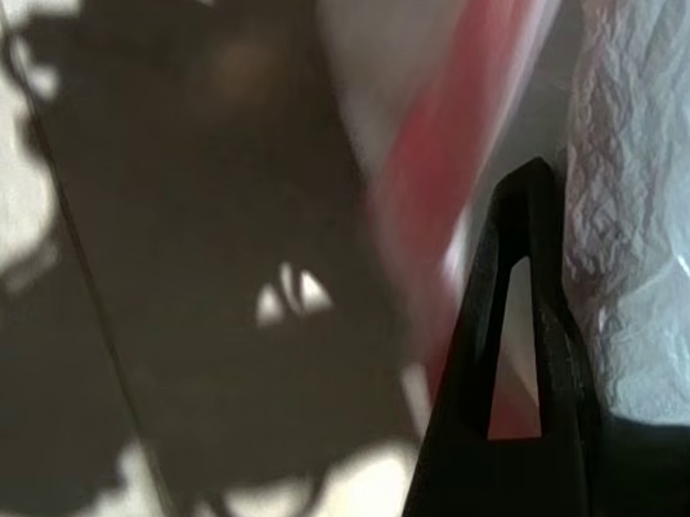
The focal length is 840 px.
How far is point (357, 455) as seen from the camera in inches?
18.45

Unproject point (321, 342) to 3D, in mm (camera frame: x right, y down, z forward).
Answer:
(-10, 43, 448)

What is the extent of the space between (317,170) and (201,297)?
83mm

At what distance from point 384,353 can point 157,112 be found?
0.164 metres

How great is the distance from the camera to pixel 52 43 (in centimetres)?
39.3

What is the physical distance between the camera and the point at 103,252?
0.420m

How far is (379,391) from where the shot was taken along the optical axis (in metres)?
0.461

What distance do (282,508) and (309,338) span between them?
97 millimetres

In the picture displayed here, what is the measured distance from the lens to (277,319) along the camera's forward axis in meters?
0.442

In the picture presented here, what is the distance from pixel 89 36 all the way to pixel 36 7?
0.023 metres

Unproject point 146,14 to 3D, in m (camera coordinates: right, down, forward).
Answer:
(-0.085, -0.108, 0.393)

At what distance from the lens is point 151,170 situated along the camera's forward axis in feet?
1.352

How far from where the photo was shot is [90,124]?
403 mm

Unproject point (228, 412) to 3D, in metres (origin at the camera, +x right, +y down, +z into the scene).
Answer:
(-0.056, 0.078, 0.453)

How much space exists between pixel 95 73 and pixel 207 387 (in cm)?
15.9

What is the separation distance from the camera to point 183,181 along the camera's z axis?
415mm

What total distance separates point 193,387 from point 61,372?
5.9 centimetres

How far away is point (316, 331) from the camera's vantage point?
0.447 metres
